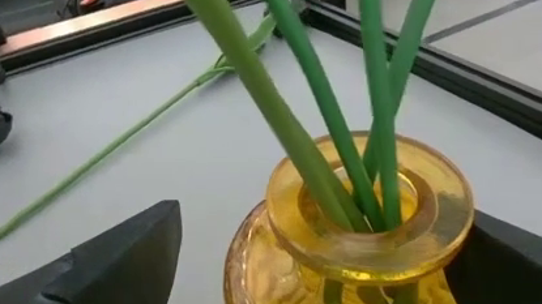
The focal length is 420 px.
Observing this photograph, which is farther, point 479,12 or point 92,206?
point 479,12

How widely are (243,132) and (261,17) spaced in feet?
0.587

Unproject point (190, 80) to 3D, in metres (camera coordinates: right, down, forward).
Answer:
(-0.068, -0.060, 0.351)

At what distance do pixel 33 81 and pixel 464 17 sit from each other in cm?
252.6

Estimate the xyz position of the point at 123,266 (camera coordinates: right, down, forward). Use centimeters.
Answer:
(-2.6, 2.0, 7.3)

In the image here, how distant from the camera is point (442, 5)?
8.386ft

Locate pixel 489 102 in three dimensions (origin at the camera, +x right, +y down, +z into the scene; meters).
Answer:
(0.143, -0.033, 0.275)

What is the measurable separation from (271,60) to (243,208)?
0.556ft

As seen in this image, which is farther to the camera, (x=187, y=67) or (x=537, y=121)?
(x=187, y=67)

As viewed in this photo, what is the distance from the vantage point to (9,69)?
40.1 centimetres

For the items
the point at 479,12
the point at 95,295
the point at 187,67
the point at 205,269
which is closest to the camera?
the point at 95,295

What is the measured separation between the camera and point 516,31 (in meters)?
2.198

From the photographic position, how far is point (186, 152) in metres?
0.278

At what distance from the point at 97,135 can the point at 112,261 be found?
0.256 metres

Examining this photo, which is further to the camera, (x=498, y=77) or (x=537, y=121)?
(x=498, y=77)

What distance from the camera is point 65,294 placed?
2.34 inches

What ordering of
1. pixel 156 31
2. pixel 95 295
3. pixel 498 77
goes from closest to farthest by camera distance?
pixel 95 295, pixel 498 77, pixel 156 31

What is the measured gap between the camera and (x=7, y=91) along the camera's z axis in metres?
0.369

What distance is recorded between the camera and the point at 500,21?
2311 mm

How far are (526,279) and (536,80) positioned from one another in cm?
211.2

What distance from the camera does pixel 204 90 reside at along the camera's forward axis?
0.336 m

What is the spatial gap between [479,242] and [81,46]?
0.433 metres

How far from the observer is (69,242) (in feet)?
0.747
